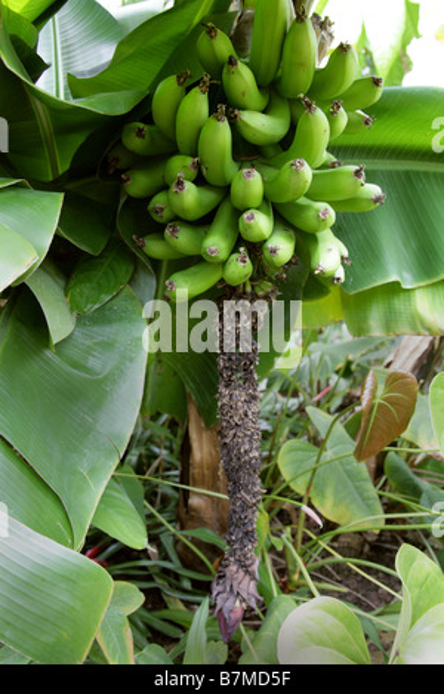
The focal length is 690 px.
The large green leaf near (332, 475) and the banana inflorescence stem near (237, 463): distance?
16.9 inches
Edge to edge, how wide is the banana inflorescence stem near (237, 463)?
2.3 inches
What is the length of the banana inflorescence stem near (237, 463) at its widest or tallest, whichever is longer?
20.2 inches
